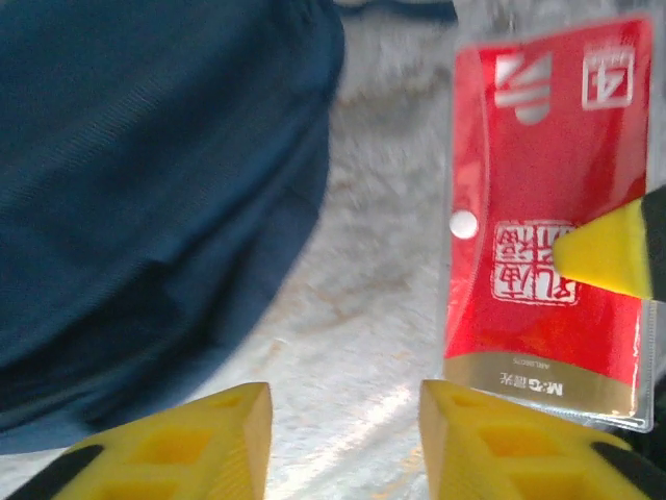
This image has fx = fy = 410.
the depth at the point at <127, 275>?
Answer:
Somewhere near 164 mm.
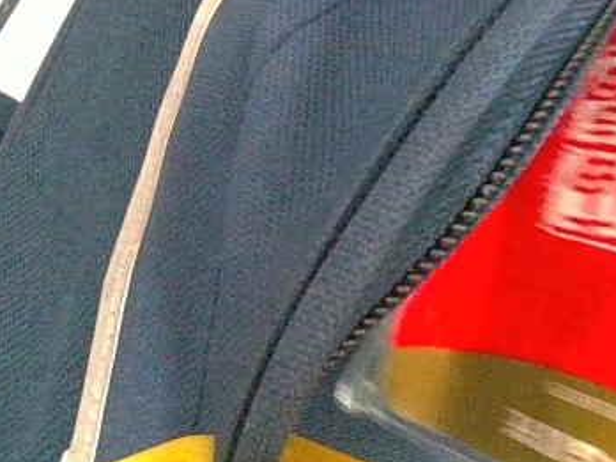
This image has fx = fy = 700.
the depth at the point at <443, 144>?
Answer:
Somewhere near 73 mm.
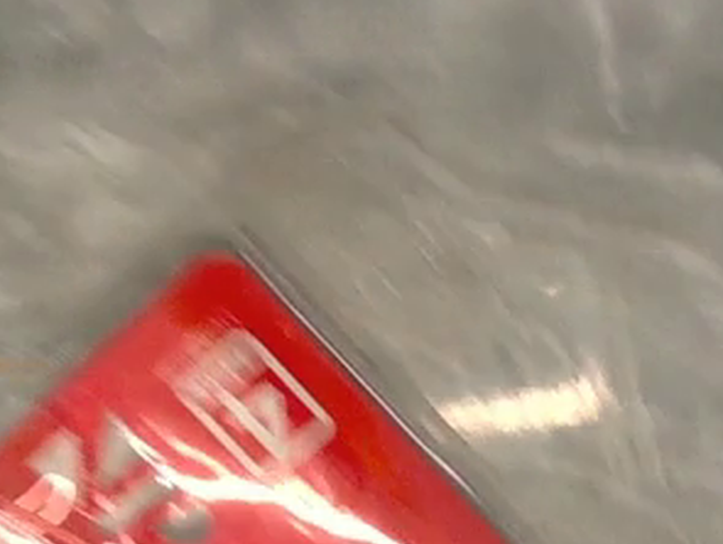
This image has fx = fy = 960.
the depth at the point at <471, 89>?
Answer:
Somewhere near 149 mm.
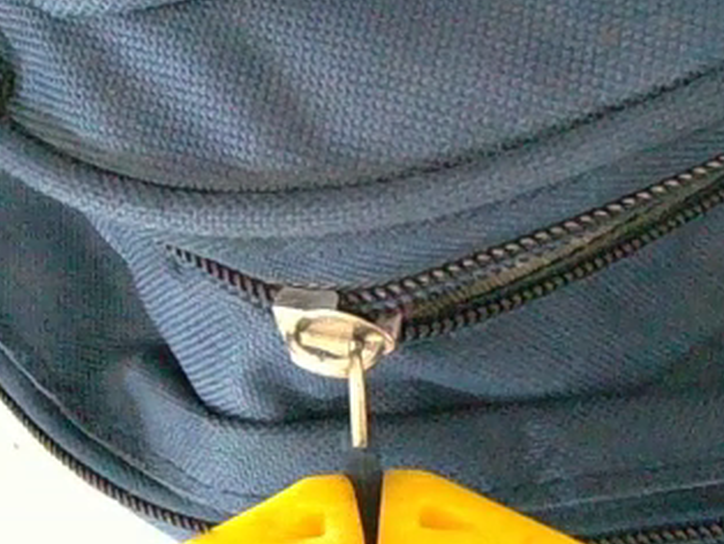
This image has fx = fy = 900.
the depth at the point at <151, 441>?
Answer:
Somewhere near 140 mm.
